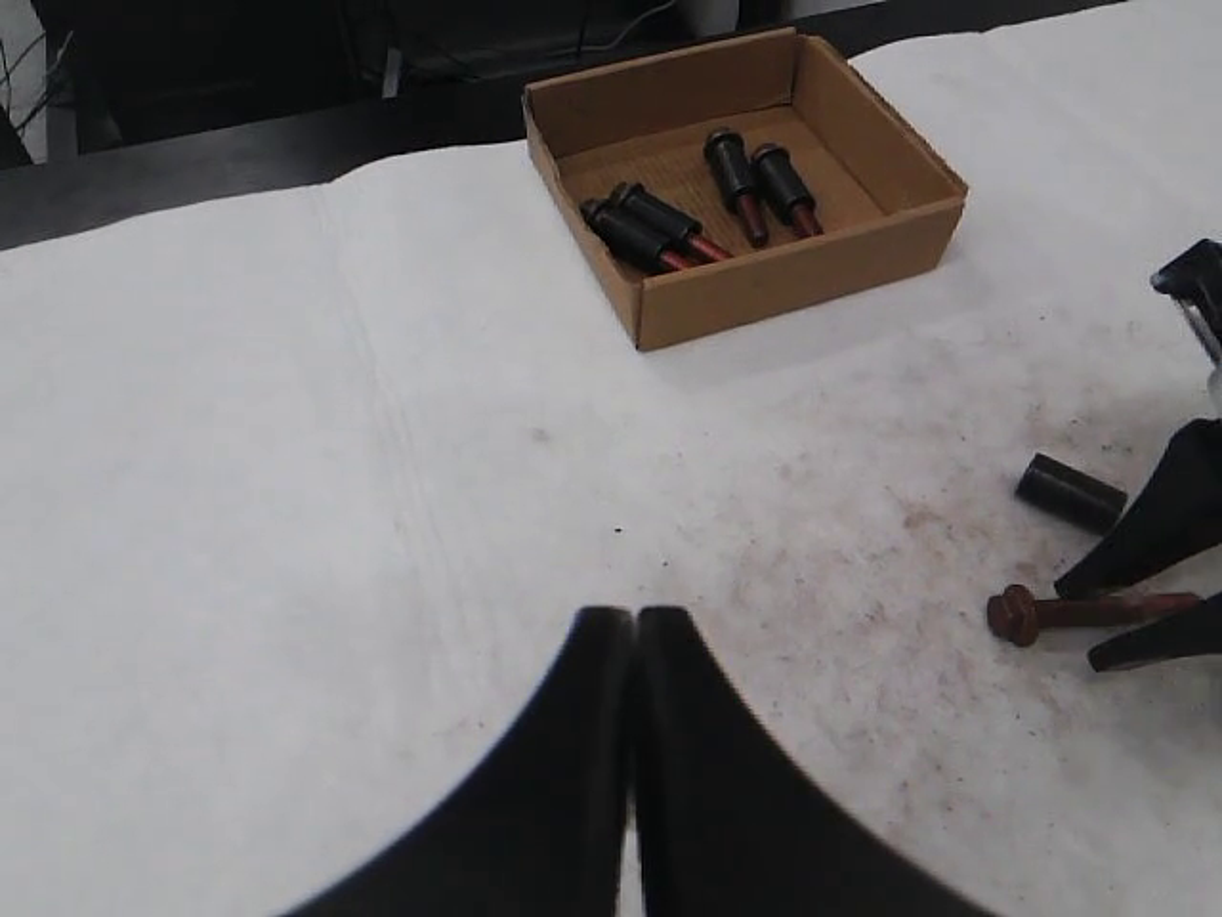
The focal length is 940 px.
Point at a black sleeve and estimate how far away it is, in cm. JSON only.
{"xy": [1070, 490], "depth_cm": 34.0}
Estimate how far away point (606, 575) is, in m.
0.333
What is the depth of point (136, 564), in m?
0.334
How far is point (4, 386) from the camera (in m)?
0.385
